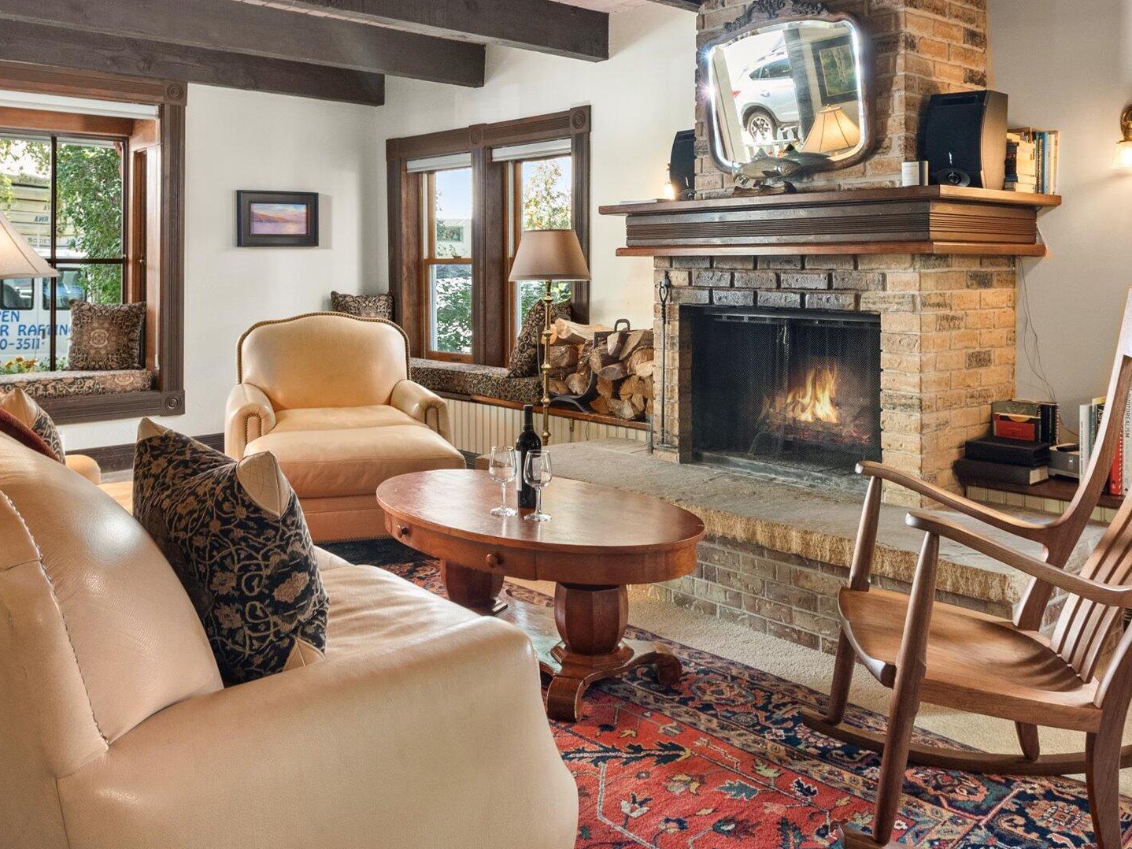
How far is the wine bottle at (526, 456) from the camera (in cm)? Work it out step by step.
Opposite edges: (529, 403), (529, 516)
Real size ≈ 32.5 cm
Size in the image = 516 - 403 = 113 px
Focal length ≈ 1070 px
Depth = focal length × real size / size in the image = 1070 × 32.5 / 113 = 307.7 cm
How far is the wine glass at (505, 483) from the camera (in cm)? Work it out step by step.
Opposite edges: (501, 447), (503, 516)
Real size ≈ 21.4 cm
Size in the image = √((503 - 501)² + (516 - 447)²) = 69 px
Depth = focal length × real size / size in the image = 1070 × 21.4 / 69 = 331.9 cm
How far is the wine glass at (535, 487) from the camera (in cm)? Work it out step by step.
Opposite edges: (536, 450), (536, 521)
Real size ≈ 20.1 cm
Size in the image = 521 - 450 = 71 px
Depth = focal length × real size / size in the image = 1070 × 20.1 / 71 = 302.9 cm
